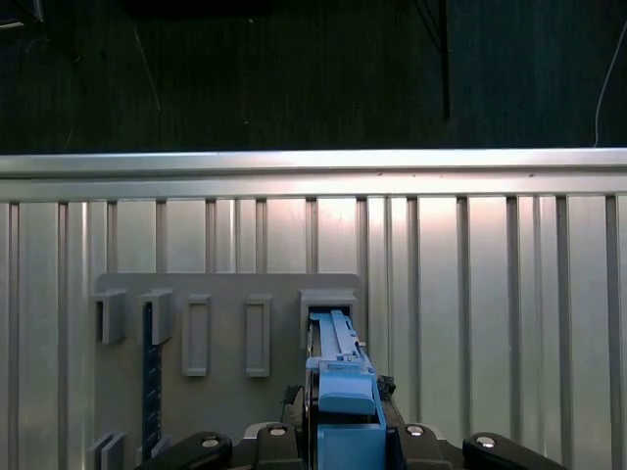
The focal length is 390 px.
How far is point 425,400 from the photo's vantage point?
302mm

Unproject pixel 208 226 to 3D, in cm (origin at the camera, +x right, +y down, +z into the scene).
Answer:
(-8.3, -1.0, 30.5)

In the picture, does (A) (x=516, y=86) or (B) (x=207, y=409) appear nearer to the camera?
(B) (x=207, y=409)

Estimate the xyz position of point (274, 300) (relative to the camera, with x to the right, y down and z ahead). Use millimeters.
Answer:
(-29, 46, 293)

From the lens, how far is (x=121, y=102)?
3.731 feet

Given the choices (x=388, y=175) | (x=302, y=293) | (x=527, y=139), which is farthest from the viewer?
(x=527, y=139)

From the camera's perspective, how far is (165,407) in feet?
0.96

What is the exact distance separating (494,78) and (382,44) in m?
0.35

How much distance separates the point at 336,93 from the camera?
113.0 cm

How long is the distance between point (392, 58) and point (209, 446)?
47.82 inches

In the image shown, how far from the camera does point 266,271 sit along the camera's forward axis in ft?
0.99

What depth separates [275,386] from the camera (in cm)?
29.1

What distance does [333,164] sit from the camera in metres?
0.30

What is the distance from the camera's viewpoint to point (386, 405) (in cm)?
13.4

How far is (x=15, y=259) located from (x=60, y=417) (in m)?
0.13

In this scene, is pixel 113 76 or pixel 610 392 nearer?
pixel 610 392

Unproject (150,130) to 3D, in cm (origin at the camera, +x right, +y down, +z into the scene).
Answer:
(-48.1, -32.0, 113.5)

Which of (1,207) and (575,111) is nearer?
(1,207)

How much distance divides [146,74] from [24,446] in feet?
3.58

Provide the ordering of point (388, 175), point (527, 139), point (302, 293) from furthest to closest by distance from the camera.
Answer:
point (527, 139) > point (388, 175) > point (302, 293)

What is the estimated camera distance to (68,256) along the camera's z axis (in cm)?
30.3

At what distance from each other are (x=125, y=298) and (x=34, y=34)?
1.27 m

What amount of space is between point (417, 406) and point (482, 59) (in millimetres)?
1147
